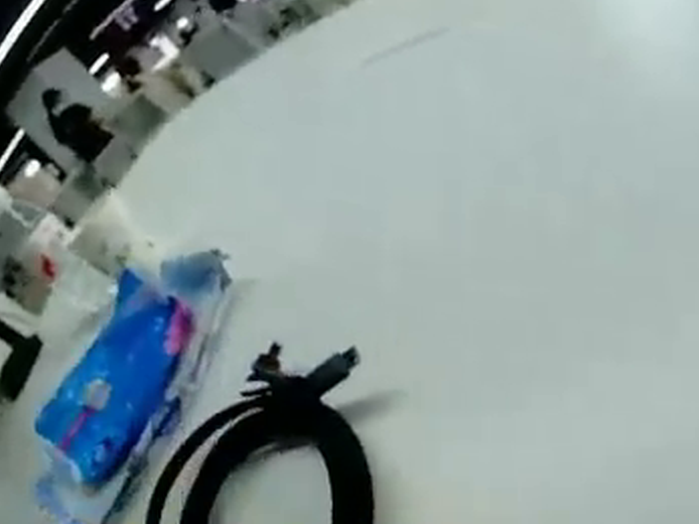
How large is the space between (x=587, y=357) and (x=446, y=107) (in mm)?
213

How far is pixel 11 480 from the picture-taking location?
0.953 feet

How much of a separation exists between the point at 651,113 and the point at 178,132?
0.90 meters

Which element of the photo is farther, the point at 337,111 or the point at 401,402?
the point at 337,111

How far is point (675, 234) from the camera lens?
0.13 m

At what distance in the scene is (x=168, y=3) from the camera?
2749 millimetres

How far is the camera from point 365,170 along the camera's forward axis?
0.910ft

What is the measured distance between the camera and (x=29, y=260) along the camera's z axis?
33.6 centimetres

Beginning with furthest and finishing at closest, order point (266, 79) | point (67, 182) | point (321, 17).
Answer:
point (67, 182)
point (321, 17)
point (266, 79)

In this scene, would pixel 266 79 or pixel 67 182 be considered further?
pixel 67 182

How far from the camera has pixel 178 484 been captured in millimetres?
173

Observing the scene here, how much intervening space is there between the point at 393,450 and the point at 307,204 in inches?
7.45

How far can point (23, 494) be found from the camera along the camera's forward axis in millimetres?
257

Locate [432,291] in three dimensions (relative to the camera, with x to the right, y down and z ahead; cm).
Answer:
(3.5, 1.2, 17.8)

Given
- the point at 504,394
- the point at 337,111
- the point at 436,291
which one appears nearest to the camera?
the point at 504,394

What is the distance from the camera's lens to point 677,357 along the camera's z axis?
10.4 centimetres

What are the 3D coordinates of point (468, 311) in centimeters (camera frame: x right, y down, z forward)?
(4.6, 1.8, 16.1)

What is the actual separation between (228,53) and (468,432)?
2.81 meters

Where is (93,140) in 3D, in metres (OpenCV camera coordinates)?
(-1.931, -1.027, 2.780)

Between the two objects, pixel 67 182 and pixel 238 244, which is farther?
pixel 67 182

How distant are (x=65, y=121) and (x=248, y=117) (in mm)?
3058

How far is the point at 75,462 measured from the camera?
0.654ft

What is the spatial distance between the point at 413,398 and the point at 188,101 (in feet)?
9.65
